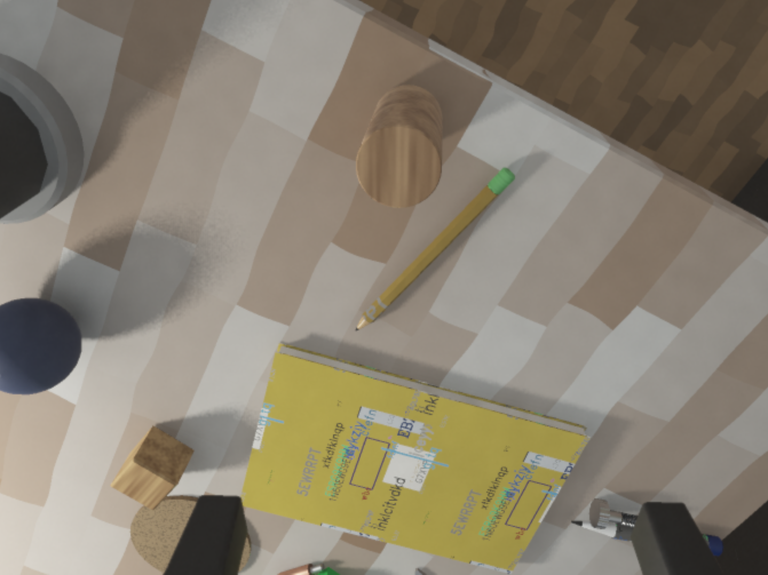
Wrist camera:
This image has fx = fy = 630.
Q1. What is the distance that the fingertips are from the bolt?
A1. 34.4 centimetres

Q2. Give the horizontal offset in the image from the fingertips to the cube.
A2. Left by 16.9 centimetres

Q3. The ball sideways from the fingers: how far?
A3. Left by 21.3 centimetres

